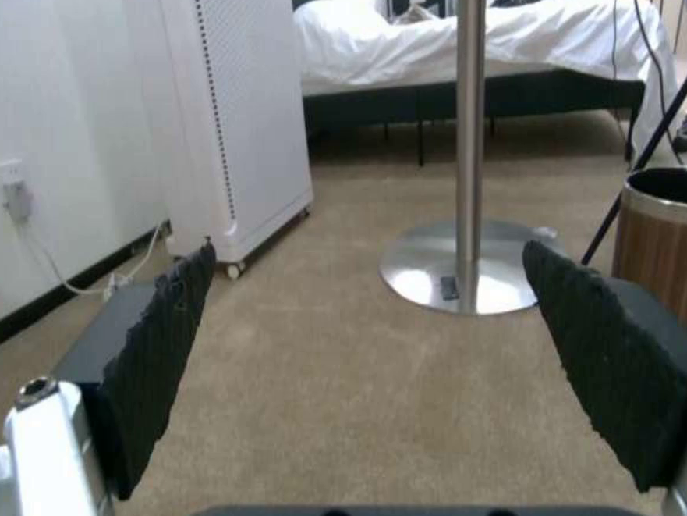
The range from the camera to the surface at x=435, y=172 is 202 cm.
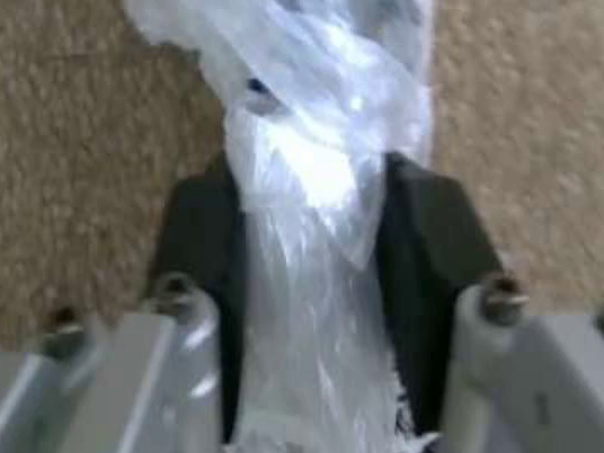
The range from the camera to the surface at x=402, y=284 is 10 cm.
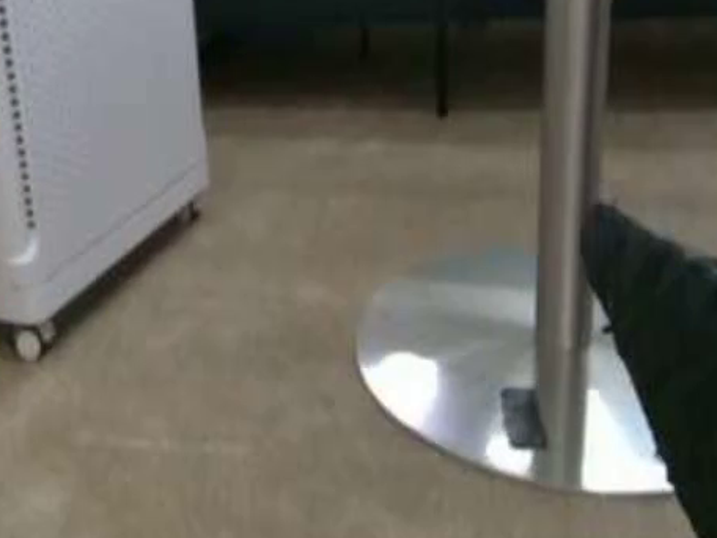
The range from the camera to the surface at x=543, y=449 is 92 cm.
